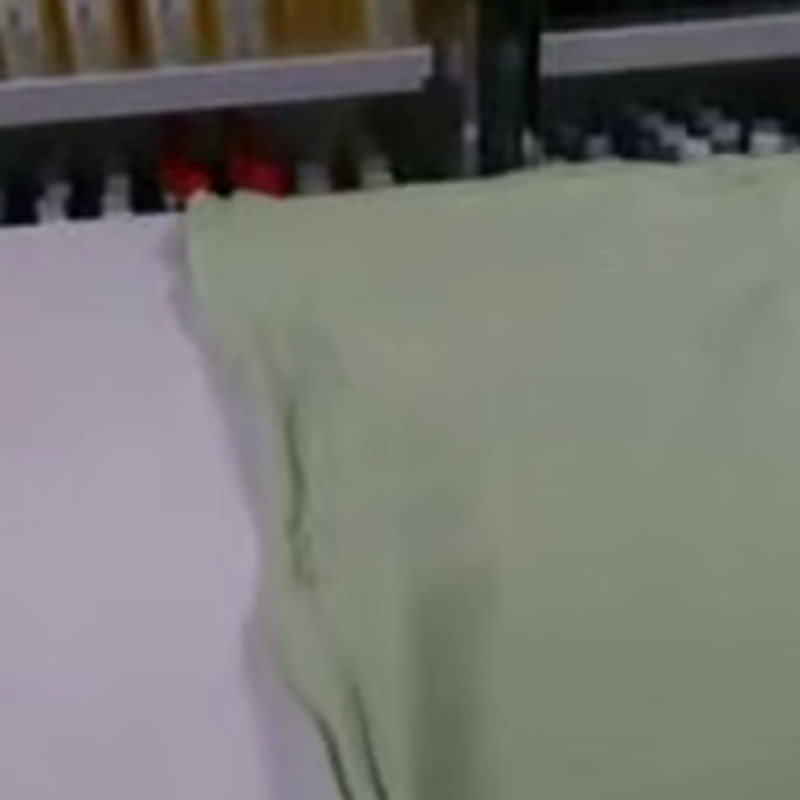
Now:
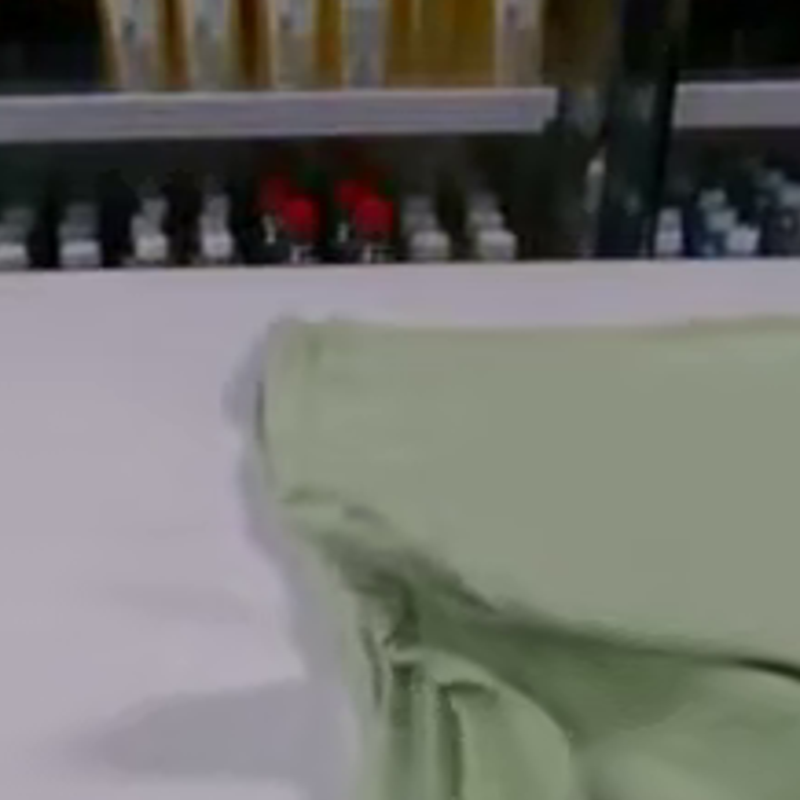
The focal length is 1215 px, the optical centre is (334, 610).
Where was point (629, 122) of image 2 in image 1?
[500, 71]
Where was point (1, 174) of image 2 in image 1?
out of view
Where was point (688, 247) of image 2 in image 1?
hidden
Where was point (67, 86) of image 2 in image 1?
out of view
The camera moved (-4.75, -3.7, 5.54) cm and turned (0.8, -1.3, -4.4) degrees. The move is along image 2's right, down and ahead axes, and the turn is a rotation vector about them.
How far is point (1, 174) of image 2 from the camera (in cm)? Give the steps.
Match in image 1: out of view, so can't triangulate
Depth by eye ≈ 137.8 cm
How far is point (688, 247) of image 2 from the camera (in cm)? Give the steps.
Match in image 1: hidden, so can't triangulate
Depth by eye ≈ 133.9 cm
